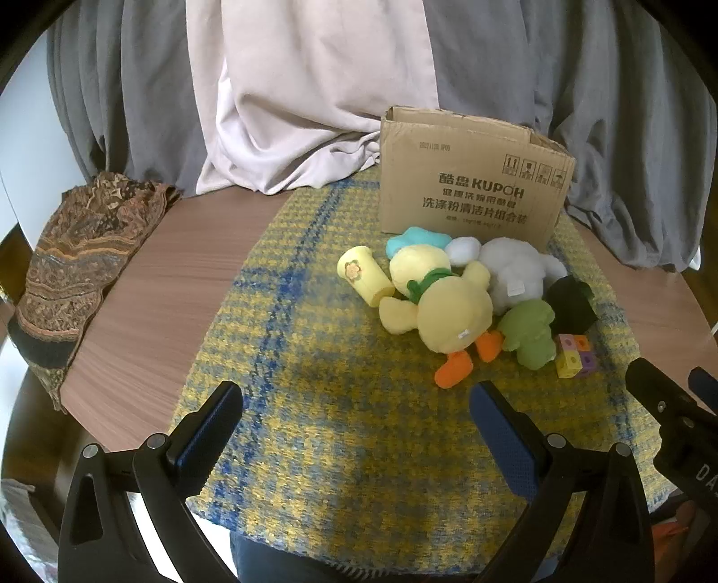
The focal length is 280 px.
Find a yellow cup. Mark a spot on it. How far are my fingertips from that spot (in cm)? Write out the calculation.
Where the fingertips would meet: at (355, 376), depth ~ 13.1 cm
Yellow cup: at (357, 266), depth ~ 26.9 cm
Forward = object depth - fingertip depth = 26.9 - 13.1 = 13.8 cm
Right of the fingertips ~ 0.2 cm
Down from the fingertips ~ -7.2 cm
Distance = sqrt(forward**2 + right**2 + down**2) = sqrt(13.8**2 + 0.2**2 + (-7.2)**2) = 15.6 cm
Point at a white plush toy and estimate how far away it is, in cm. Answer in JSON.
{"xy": [519, 270], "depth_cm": 22.8}
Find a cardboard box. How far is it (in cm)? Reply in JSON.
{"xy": [457, 175], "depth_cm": 27.0}
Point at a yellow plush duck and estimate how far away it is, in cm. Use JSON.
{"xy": [449, 308], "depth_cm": 20.3}
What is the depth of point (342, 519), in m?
0.149
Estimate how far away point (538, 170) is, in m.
0.233
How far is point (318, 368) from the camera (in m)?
0.233
